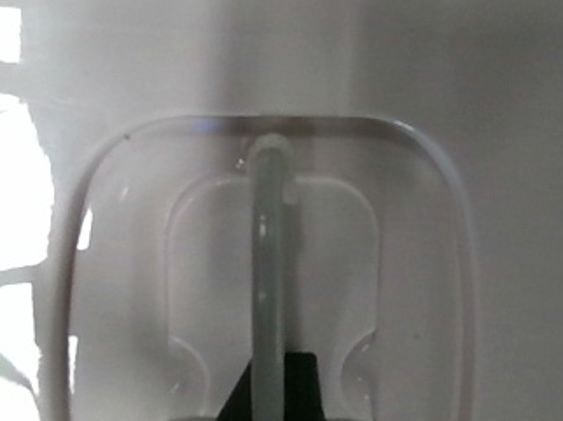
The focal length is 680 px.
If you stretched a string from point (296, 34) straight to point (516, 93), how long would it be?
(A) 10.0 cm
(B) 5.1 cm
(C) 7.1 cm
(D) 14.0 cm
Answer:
(C)
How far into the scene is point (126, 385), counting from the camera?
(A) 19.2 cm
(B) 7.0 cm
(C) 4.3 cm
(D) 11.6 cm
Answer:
(A)
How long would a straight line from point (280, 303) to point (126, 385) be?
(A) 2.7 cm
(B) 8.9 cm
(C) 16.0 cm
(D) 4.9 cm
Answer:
(D)
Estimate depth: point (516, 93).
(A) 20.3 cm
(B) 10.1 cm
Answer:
(A)
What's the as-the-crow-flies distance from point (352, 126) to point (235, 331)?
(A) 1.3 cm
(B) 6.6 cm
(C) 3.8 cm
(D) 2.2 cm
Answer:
(B)
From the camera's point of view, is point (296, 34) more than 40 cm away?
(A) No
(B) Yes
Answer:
(A)
